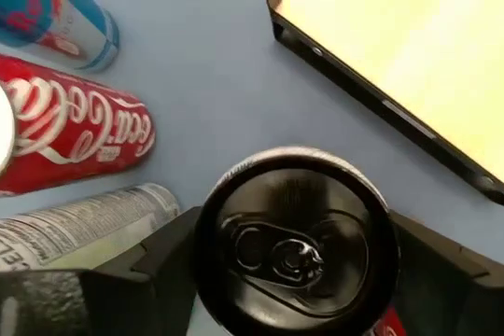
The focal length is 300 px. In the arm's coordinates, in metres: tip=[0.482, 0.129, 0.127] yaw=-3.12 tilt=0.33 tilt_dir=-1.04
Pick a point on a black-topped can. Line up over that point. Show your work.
Black-topped can: at (296, 256)
Spot straight below the gripper: (293, 220)
Gap right in the image ≈ 0.003 m
Gap up in the image ≈ -0.002 m
Image right, in the arm's axes = (cos(yaw), sin(yaw)) = (cos(-3.12), sin(-3.12)) = (-1.000, -0.022)
Image up, in the arm's axes = (-sin(yaw), cos(yaw)) = (0.022, -1.000)
Move = gap right · image right + gap up · image up = 0.003 · (-1.000, -0.022) + (-0.002) · (0.022, -1.000) = (-0.003, 0.002) m
New position = tip + move = (0.482, 0.129) + (-0.003, 0.002) = (0.479, 0.131) m
Distance to move = √((-0.003)² + 0.002²) = 0.004 m
Lined up to begin with (within 0.02 m)? 0.004 < 0.02, so yes
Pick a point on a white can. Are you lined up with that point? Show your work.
White can: at (75, 234)
Spot straight below the gripper: (293, 220)
Gap right in the image ≈ -0.097 m
Gap up in the image ≈ -0.013 m
Image right, in the arm's axes = (cos(yaw), sin(yaw)) = (cos(-3.12), sin(-3.12)) = (-1.000, -0.022)
Image up, in the arm's axes = (-sin(yaw), cos(yaw)) = (0.022, -1.000)
Move = gap right · image right + gap up · image up = -0.097 · (-1.000, -0.022) + (-0.013) · (0.022, -1.000) = (0.097, 0.015) m
New position = tip + move = (0.482, 0.129) + (0.097, 0.015) = (0.579, 0.144) m
Distance to move = √(0.097² + 0.015²) = 0.098 m
Lined up (within 0.02 m)? 0.098 ≥ 0.02, so no
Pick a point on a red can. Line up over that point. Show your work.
Red can: at (58, 130)
Spot straight below the gripper: (293, 220)
Gap right in the image ≈ -0.110 m
Gap up in the image ≈ 0.034 m
Image right, in the arm's axes = (cos(yaw), sin(yaw)) = (cos(-3.12), sin(-3.12)) = (-1.000, -0.022)
Image up, in the arm's axes = (-sin(yaw), cos(yaw)) = (0.022, -1.000)
Move = gap right · image right + gap up · image up = -0.110 · (-1.000, -0.022) + 0.034 · (0.022, -1.000) = (0.111, -0.032) m
New position = tip + move = (0.482, 0.129) + (0.111, -0.032) = (0.593, 0.097) m
Distance to move = √(0.111² + (-0.032)²) = 0.116 m
Lined up to begin with (within 0.02 m)? 0.116 ≥ 0.02, so no
